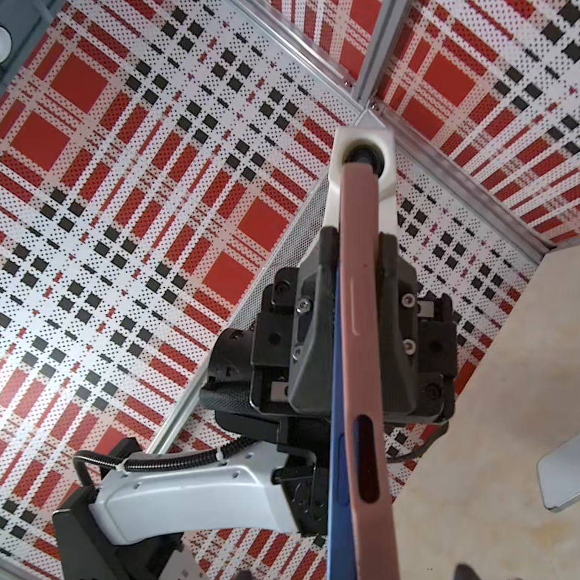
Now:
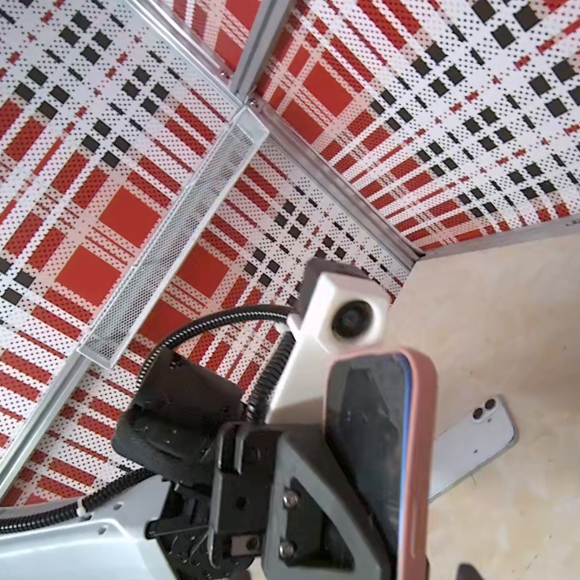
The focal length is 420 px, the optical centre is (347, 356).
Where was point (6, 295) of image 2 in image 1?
[165, 295]
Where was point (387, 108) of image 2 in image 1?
[513, 87]
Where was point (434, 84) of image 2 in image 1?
[568, 49]
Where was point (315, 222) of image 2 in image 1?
[434, 219]
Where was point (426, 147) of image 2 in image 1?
[558, 123]
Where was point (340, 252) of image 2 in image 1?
[459, 248]
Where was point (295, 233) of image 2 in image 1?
[413, 231]
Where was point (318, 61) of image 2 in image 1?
[439, 51]
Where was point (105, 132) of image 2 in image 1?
[245, 150]
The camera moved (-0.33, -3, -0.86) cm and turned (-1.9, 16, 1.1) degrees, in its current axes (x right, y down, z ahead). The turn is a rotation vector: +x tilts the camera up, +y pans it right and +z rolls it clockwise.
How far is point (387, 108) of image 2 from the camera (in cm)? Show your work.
Same point in image 1: (513, 87)
Lens distortion: small, but non-square pixels can throw off triangulation
Depth by eye ≈ 62.6 cm
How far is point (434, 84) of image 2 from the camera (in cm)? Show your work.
Same point in image 1: (568, 49)
Lens distortion: small, but non-square pixels can throw off triangulation
Depth by eye ≈ 55.2 cm
